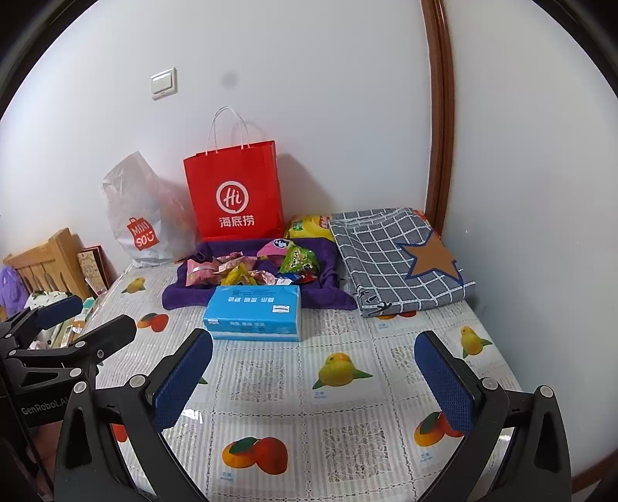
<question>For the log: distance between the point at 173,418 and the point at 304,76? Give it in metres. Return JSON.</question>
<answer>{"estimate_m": 0.704}</answer>
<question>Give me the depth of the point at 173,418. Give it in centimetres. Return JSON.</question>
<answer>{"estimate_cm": 6.3}</answer>
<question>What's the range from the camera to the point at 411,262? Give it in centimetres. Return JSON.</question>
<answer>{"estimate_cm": 51.4}</answer>
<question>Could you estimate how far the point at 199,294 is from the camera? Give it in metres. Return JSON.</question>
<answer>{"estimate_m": 0.435}</answer>
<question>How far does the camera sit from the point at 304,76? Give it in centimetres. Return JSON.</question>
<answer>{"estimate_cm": 49.3}</answer>
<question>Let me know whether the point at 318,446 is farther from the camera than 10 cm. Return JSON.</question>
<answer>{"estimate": true}</answer>
